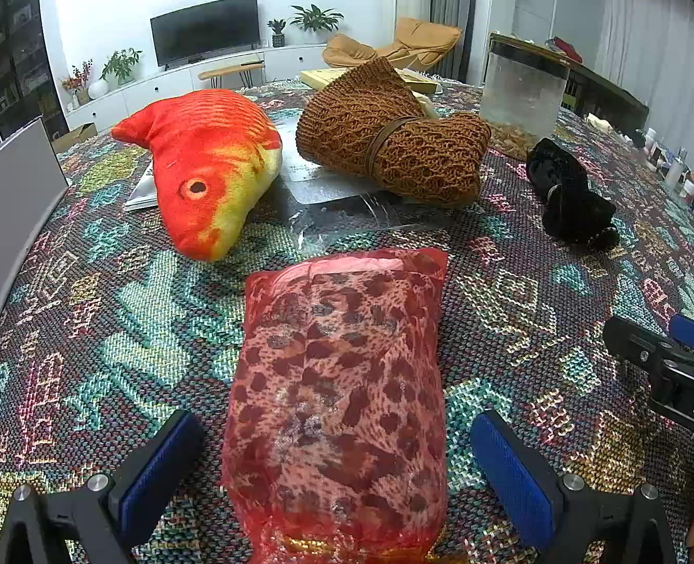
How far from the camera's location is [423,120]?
17.1cm

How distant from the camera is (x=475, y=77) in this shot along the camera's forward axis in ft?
6.639

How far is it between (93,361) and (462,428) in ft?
0.552

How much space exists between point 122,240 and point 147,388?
0.121m

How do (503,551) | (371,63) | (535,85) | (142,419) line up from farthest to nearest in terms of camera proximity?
(535,85)
(371,63)
(142,419)
(503,551)

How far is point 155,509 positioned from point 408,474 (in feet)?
0.231

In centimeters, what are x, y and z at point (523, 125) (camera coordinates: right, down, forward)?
(17.5, -16.1, 25.7)

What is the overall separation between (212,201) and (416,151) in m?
0.102

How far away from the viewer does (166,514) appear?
76 millimetres

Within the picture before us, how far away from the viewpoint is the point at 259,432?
64 mm

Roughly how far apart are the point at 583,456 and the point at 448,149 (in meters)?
0.156

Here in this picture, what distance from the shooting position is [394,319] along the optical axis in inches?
3.45

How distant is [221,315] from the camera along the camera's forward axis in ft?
0.454

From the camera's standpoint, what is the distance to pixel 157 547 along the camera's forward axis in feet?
0.219

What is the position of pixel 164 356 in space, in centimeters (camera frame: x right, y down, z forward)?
(-7.9, 3.1, 12.1)

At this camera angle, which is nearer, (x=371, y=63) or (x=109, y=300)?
(x=109, y=300)

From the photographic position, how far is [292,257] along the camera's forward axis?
0.164 m

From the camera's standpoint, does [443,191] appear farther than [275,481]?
Yes

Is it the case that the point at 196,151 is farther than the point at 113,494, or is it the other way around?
the point at 196,151

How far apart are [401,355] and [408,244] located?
0.105 m

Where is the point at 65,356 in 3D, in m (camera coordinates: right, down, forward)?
(-0.147, 0.034, 0.116)

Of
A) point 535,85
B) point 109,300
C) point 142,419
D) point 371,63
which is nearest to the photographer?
point 142,419

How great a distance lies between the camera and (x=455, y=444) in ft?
0.332
